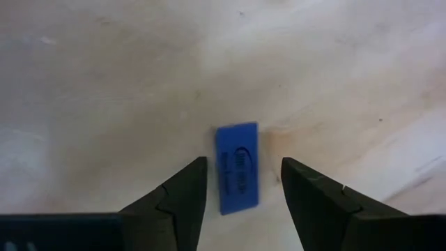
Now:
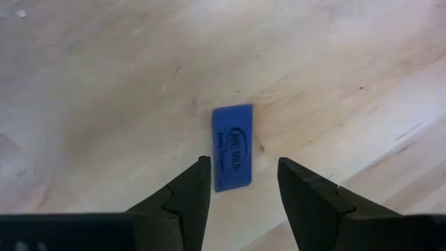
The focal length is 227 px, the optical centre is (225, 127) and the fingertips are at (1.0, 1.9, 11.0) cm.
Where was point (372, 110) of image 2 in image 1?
[391, 142]
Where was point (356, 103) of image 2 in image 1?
[375, 135]
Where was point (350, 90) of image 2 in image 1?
[370, 122]
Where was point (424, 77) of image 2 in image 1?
out of view
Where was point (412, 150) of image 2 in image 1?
[431, 184]
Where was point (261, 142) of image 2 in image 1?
[277, 173]
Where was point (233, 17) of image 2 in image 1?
[257, 48]
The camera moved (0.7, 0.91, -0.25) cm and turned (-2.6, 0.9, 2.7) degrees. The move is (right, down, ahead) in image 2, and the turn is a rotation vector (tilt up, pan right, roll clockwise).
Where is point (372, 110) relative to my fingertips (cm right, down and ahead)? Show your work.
In image 1: (391, 142)
Lens distortion: small
With the camera's turn undone = (391, 142) rotated by (2.6, -0.9, -2.7) degrees = (386, 124)
Parallax in x = 386 - 372 = 14 px
Pixels from centre = 386 - 225 = 161 px
Depth = (focal length * move right - pixels from centre * move ahead) / parallax = (227 * 0.7 - 161 * (-0.25)) / 14 = (158.9 - (-40.25)) / 14 = 199.15 / 14 = 14.2 cm
Right of the camera ≈ 9.4 cm
Down from the camera ≈ -1.1 cm
Offset = (right, down, depth) - fingertips = (9.4, -1.1, 14.2) - (1.0, 1.9, 11.0) = (8.4, -3.0, 3.2) cm
Between the fingers? no
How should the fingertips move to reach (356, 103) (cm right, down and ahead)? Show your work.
In image 1: (375, 135)
Lens distortion: small
With the camera's turn undone = (375, 135) rotated by (2.6, -0.9, -2.7) degrees = (370, 118)
Parallax in y = 118 - 103 = 15 px
Pixels from centre = 118 - 127 = -9 px
Depth = (focal length * move down - pixels from centre * move ahead) / parallax = (227 * 0.91 - (-9) * (-0.25)) / 15 = (206.57 - 2.25) / 15 = 204.32 / 15 = 13.6 cm
Right of the camera = (x - centre x) * depth / focal length = (356 - 225) * 13.6 / 227 = 7.8 cm
Down from the camera = (y - centre y) * depth / focal length = (103 - 127) * 13.6 / 227 = -1.4 cm
Offset = (right, down, depth) - fingertips = (7.8, -1.4, 13.6) - (1.0, 1.9, 11.0) = (6.8, -3.3, 2.6) cm
Between the fingers? no
